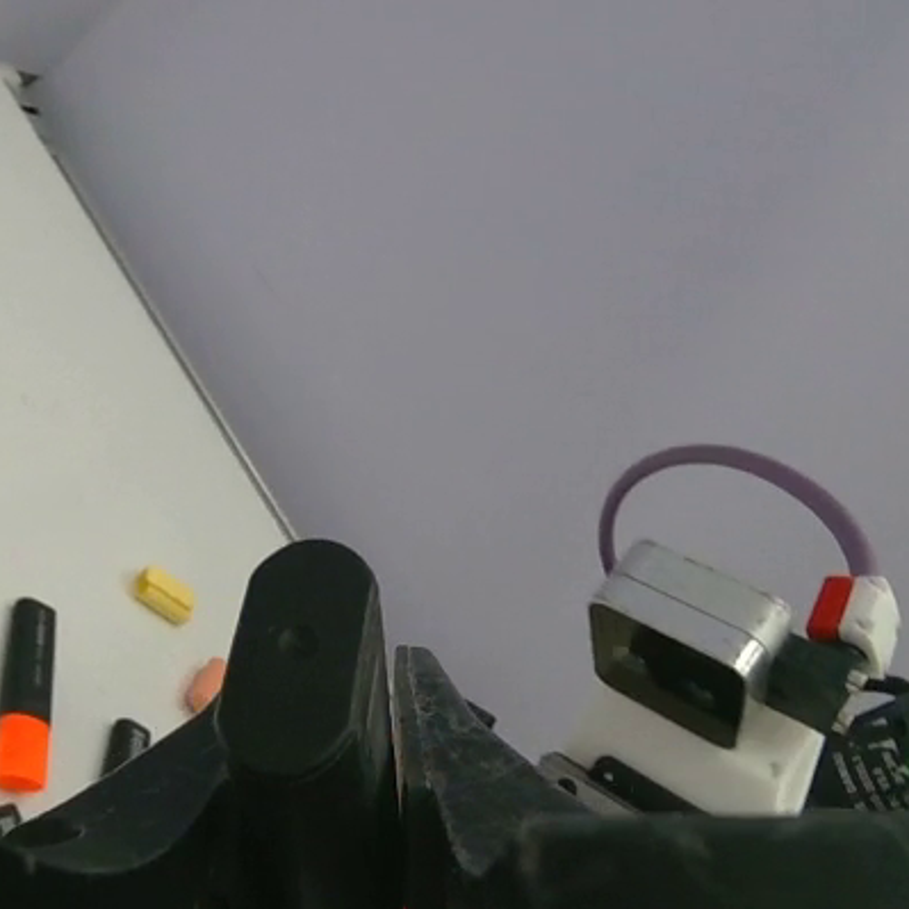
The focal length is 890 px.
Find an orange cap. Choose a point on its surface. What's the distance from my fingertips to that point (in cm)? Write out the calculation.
Where the fingertips would meet: pixel (347, 656), depth ≈ 14.9 cm
Orange cap: pixel (19, 739), depth ≈ 42.0 cm
Ahead = object depth − fingertip depth = 42.0 − 14.9 = 27.1 cm
Right of the fingertips ≈ -16.6 cm
Down from the fingertips ≈ 6.9 cm
Distance = √(ahead² + right² + down²) = √(27.1² + (-16.6)² + 6.9²) = 32.5 cm
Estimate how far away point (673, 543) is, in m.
0.738
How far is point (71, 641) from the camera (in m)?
0.497
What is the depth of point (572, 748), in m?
0.242
